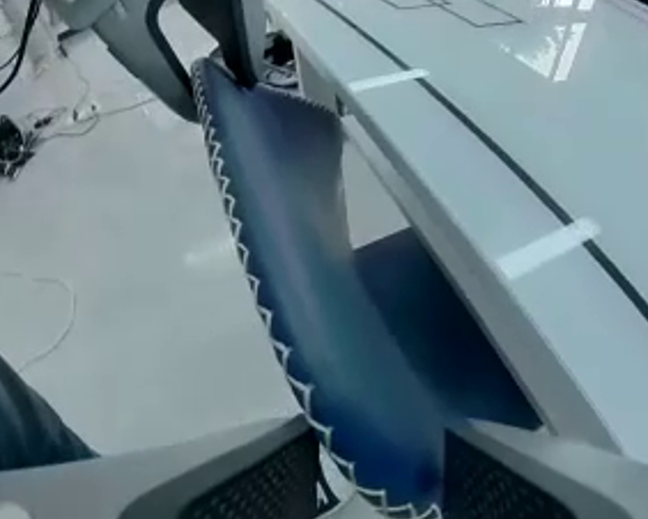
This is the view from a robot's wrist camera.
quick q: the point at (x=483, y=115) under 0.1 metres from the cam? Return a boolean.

False

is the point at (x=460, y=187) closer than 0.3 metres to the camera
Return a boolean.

True

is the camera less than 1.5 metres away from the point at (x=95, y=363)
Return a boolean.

True

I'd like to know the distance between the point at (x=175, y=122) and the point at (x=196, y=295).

1.046 metres

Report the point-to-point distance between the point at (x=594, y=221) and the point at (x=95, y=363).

1.305 metres

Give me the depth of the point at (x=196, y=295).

1.107 metres

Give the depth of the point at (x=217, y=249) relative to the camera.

1.195 metres

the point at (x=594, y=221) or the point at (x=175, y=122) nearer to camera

The point at (x=594, y=221)

